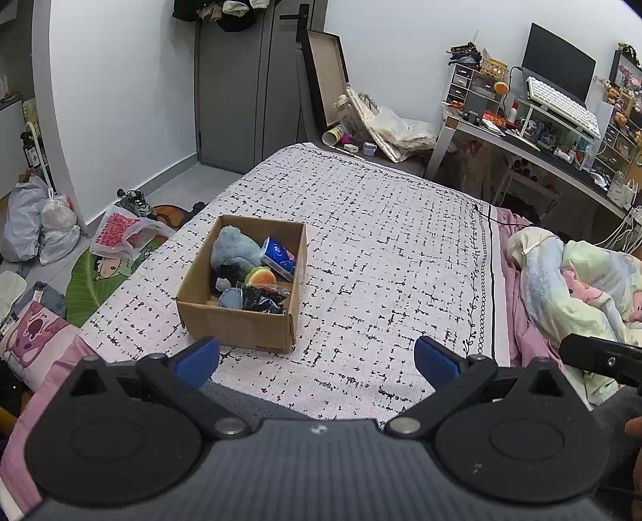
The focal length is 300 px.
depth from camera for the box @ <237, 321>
35.9 centimeters, roughly.
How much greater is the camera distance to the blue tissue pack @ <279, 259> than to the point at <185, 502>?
About 44.8 centimeters further away.
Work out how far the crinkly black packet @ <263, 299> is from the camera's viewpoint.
The crinkly black packet @ <263, 299> sits about 42.4 centimeters away.
